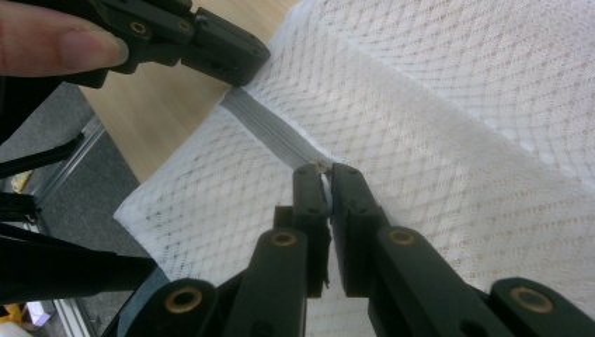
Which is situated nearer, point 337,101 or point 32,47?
point 32,47

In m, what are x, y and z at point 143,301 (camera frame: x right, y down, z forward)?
(-0.111, 0.096, 0.221)

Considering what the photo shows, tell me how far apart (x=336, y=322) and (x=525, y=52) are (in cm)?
14.1

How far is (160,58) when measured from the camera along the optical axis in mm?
129

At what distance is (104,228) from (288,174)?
1109 mm

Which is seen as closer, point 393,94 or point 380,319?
point 380,319

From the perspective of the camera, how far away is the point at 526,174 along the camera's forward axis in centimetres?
12.0

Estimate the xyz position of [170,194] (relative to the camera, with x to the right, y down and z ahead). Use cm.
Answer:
(-6.8, 1.4, 16.3)

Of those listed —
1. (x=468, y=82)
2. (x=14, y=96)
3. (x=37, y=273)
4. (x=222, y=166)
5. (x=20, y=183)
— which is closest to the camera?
(x=468, y=82)

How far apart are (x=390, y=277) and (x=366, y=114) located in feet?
0.321

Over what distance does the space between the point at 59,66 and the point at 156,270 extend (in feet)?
0.538

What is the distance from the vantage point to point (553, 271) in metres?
0.112

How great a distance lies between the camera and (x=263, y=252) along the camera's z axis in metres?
0.067

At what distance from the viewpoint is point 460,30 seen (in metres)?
0.136

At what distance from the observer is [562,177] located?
0.116 m

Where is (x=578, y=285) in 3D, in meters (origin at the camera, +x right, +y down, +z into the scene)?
(0.102, 0.042, 0.109)

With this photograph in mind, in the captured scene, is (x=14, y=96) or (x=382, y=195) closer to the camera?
(x=382, y=195)

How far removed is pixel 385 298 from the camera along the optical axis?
0.068m

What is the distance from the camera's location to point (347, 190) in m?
0.088

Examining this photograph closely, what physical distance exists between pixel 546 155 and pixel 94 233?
1239 mm

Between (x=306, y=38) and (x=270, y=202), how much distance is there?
88 millimetres

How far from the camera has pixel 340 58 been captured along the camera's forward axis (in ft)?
0.505

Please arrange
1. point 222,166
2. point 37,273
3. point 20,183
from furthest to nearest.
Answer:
point 20,183 → point 37,273 → point 222,166
